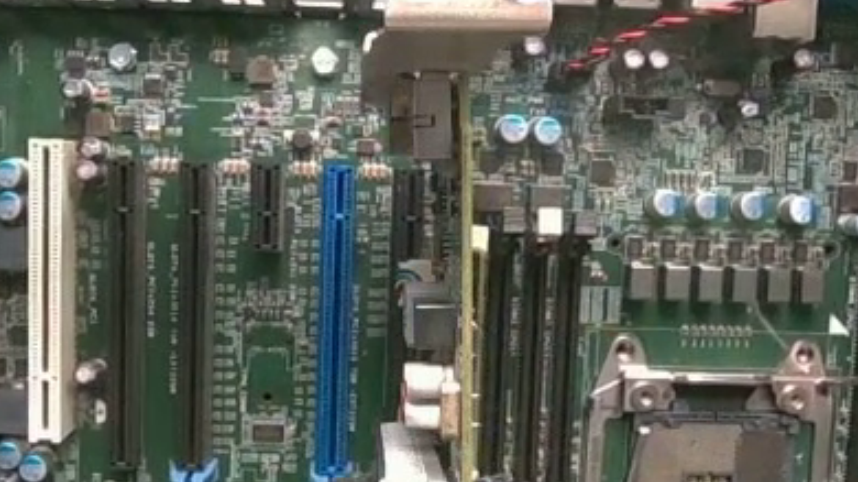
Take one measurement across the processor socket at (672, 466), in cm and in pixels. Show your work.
Actual span ≈ 7.8 cm
Opposite edges: (583, 462), (831, 475)
Span in the image = √((831 - 583)² + (475 - 462)²) = 248 px
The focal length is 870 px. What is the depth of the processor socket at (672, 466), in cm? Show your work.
Depth = focal length × actual span / span in the image = 870 × 7.8 / 248 = 27.4 cm
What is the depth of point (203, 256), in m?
0.248
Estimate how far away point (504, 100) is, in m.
0.255
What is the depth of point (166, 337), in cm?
25.5
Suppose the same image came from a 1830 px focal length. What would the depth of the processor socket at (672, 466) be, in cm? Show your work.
Depth = focal length × actual span / span in the image = 1830 × 7.8 / 248 = 57.6 cm
